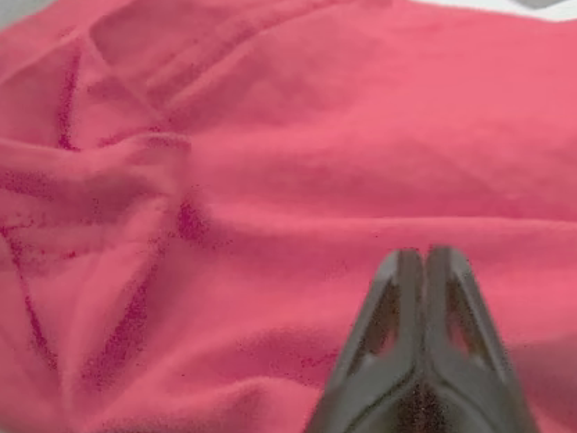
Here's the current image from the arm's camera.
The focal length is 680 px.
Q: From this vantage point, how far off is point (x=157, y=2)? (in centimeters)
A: Roughly 16.0 centimeters.
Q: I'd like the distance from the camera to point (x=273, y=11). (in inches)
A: Point (x=273, y=11) sits about 6.5 inches away.
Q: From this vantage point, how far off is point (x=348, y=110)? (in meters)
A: I'd say 0.150 meters.
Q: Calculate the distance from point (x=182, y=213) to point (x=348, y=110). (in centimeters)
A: About 4.3 centimeters, straight-line.
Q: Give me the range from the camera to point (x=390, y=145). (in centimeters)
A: Maybe 13.3 centimeters.
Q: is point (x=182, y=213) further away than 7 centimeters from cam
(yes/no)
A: yes
